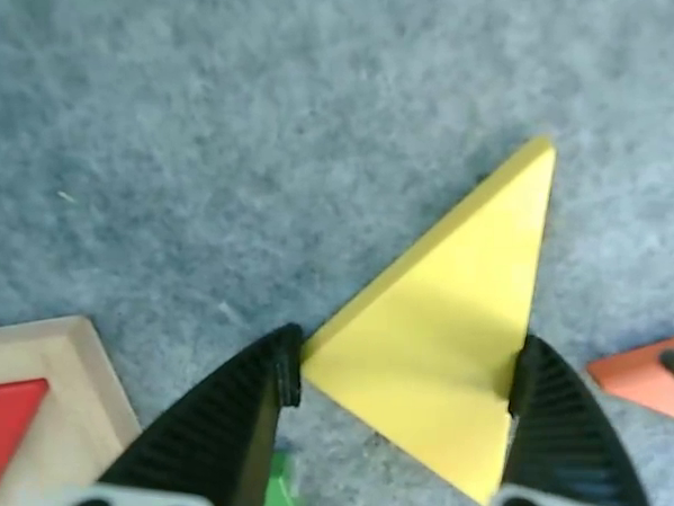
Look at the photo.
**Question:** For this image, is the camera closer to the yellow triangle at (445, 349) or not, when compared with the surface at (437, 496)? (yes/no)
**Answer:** yes

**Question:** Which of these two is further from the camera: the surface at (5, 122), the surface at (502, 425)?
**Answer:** the surface at (502, 425)

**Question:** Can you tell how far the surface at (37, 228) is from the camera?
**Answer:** 11.0 centimeters

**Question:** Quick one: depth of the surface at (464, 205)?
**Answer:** 10.3 centimeters

